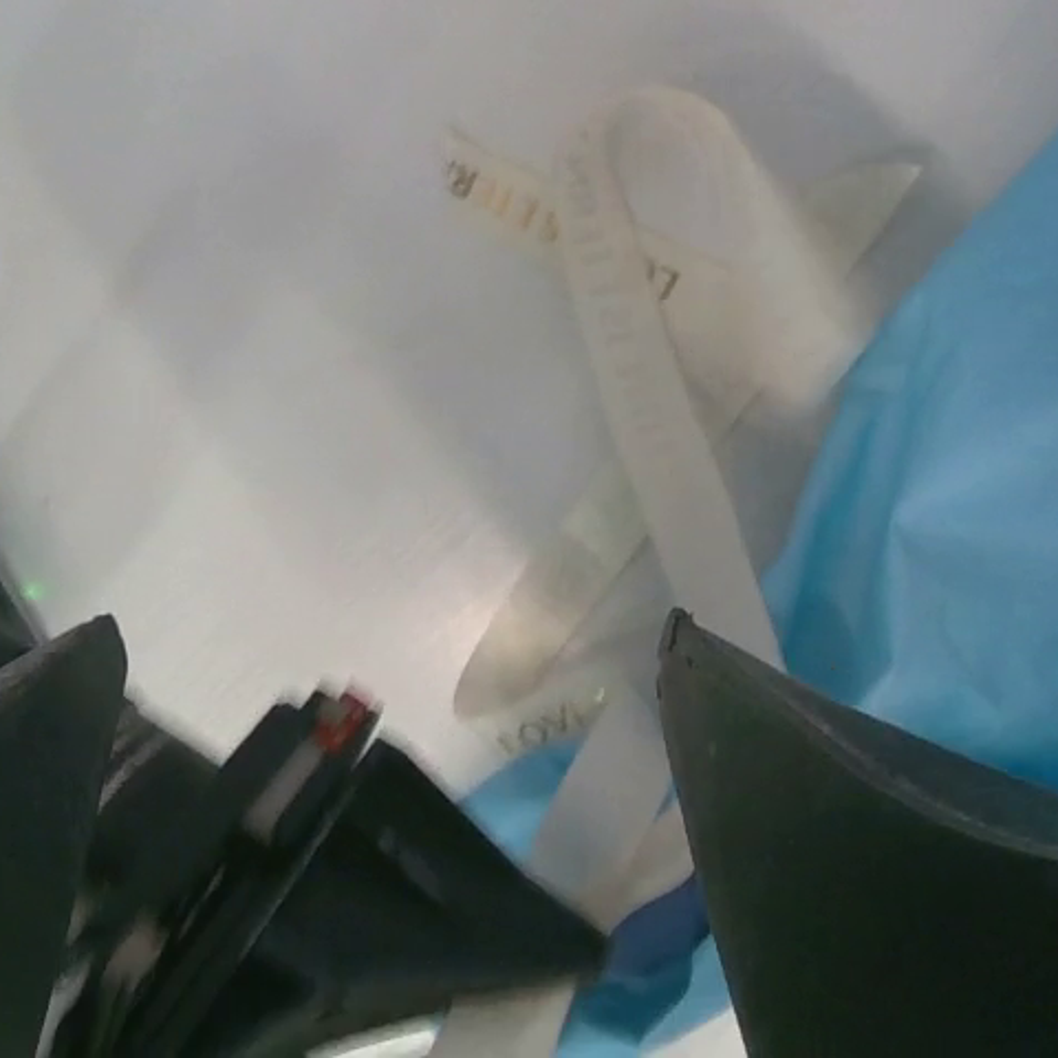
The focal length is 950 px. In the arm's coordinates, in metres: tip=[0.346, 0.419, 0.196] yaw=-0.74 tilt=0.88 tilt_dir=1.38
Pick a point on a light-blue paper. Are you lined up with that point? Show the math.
Light-blue paper: at (1048, 571)
Spot straight below the gripper: (696, 501)
Offset right in the image ≈ 0.091 m
Offset up in the image ≈ -0.001 m
Image right, in the arm's axes = (cos(yaw), sin(yaw)) = (cos(-0.74), sin(-0.74)) = (0.738, -0.674)
Image up, in the arm's axes = (-sin(yaw), cos(yaw)) = (0.674, 0.738)
Move = offset right × image right + offset up × image up = 0.091 × (0.738, -0.674) + (-0.001) × (0.674, 0.738) = (0.066, -0.062) m
Target = tip + move = (0.346, 0.419) + (0.066, -0.062) = (0.412, 0.357) m
Distance to move = √(0.066² + (-0.062)²) = 0.091 m
Lined up (within 0.02 m)? 0.091 ≥ 0.02, so no
